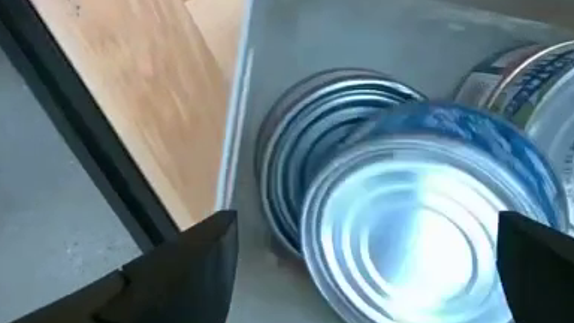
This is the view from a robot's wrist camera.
Q1. distance camera the point at x=44, y=3
I need it in millimeters. A rough figure will do. Use a full sentence.
A1. Seen from the camera, the point at x=44, y=3 lies at a depth of 201 mm.

Q2. How much distance lies between the point at x=221, y=108 and the point at x=358, y=166, point to point (millimeters)? A rough figure will do. Use a full sentence.
A2. The estimated distance from the point at x=358, y=166 to the point at x=221, y=108 is 94 mm.

Q3. camera distance: the point at x=126, y=207 less than the point at x=358, y=166? Return a boolean.
A3. False

Q4. I'm wondering how far the point at x=558, y=24 is from the point at x=44, y=3. I need it in millimeters. A rough figure will do. Use a full sentence.
A4. The actual distance between the point at x=44, y=3 and the point at x=558, y=24 is close to 219 mm.

Q5. Depth to the point at x=233, y=23, please. I need it in millimeters. A rough figure will do. Use a full sentence.
A5. The range from the camera to the point at x=233, y=23 is 207 mm.

Q6. Does the point at x=471, y=109 or the point at x=558, y=24 sit farther from the camera? Use a full sentence.
A6. Of the point at x=471, y=109 and the point at x=558, y=24, the more distant from the viewpoint is the point at x=558, y=24.

